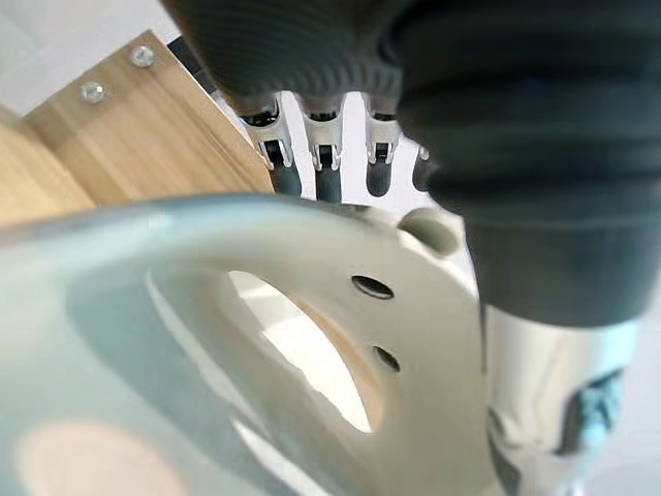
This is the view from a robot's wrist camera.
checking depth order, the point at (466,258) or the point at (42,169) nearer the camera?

The point at (466,258).

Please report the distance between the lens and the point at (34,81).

Around 5.4 inches.

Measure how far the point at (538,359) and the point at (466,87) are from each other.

Around 1.8 inches.

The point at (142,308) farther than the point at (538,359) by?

Around 1.8 inches.

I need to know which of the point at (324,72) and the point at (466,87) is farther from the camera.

The point at (324,72).

